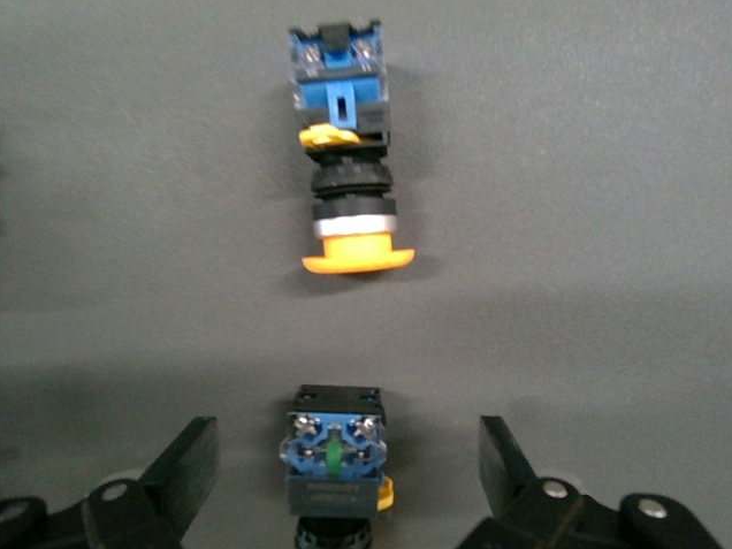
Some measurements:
Work out which of point (x=665, y=67) and point (x=370, y=79) is closer to the camera. Reply in plain English.
Answer:
Of point (x=665, y=67) and point (x=370, y=79), the camera is closer to point (x=370, y=79).
Is point (x=298, y=261) nearer than 0.098m to the camera or not? Reply YES or NO.
Answer:
NO
Is the separation between point (x=508, y=161) and the camera under 0.4m? Reply YES or NO.
Answer:
YES
